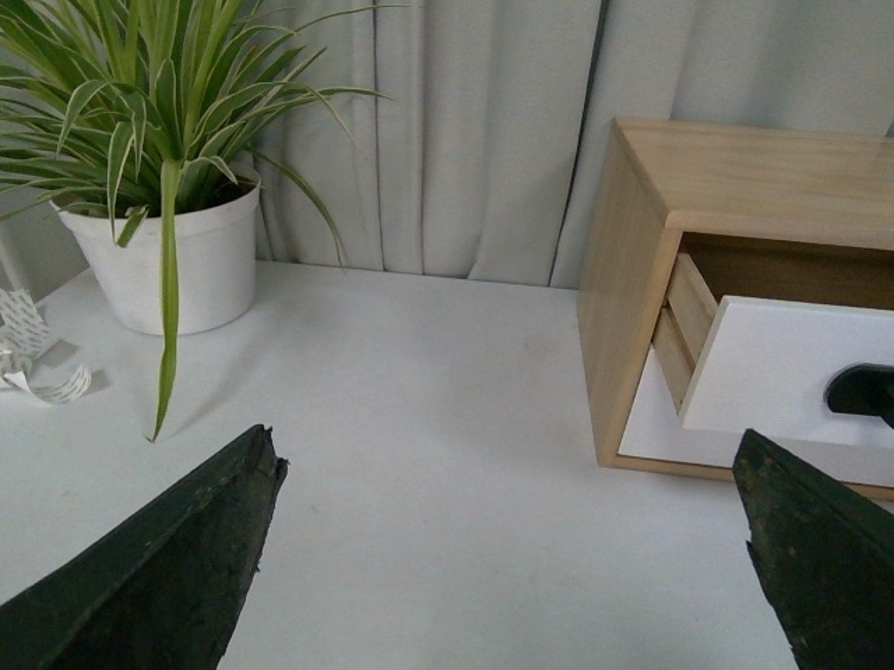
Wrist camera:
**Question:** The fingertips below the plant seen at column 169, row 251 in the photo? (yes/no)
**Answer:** Yes

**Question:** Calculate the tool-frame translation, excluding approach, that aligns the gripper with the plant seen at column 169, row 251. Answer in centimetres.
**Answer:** 20.9 centimetres left, then 7.6 centimetres down

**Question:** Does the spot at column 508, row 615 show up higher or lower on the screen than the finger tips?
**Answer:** Lower

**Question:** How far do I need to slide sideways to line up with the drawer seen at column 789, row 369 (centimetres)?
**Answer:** 15.6 centimetres right

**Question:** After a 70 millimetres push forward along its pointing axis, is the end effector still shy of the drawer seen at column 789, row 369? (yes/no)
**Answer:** Yes

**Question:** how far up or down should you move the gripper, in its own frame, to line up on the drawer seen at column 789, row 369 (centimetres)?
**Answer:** 7.8 centimetres down

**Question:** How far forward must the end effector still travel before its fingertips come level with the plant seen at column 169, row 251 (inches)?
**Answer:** 11.8 inches

